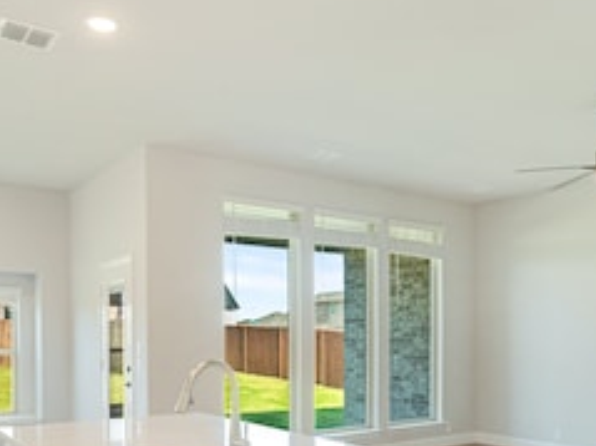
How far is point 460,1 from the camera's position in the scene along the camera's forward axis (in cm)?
338

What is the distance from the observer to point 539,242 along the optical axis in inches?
293

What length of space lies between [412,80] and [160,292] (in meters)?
2.67

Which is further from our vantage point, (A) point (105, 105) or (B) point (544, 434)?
(B) point (544, 434)

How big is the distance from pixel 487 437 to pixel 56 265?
5.32 metres

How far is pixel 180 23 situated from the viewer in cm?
365

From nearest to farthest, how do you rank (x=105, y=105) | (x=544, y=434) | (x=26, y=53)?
(x=26, y=53), (x=105, y=105), (x=544, y=434)

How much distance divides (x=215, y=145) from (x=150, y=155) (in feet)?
1.79

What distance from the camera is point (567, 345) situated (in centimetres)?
694

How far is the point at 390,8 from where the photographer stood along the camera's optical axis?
347cm

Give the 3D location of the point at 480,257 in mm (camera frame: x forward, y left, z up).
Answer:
(8124, -2225, -475)

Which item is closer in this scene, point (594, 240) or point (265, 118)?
point (265, 118)

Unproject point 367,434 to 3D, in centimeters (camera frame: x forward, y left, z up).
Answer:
(702, -77, -234)

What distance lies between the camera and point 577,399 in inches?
266

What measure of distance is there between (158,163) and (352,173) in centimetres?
197

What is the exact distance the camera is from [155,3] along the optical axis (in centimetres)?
345

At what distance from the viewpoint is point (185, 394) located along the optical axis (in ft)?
8.83

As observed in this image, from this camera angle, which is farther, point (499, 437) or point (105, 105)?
point (499, 437)

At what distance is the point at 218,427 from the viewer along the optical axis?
3196mm

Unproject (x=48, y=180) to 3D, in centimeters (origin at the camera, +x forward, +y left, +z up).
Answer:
(705, 253, 37)

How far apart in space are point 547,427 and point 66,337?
5.38 m

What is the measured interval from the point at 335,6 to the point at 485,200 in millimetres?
5014

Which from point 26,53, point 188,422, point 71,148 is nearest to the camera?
point 188,422
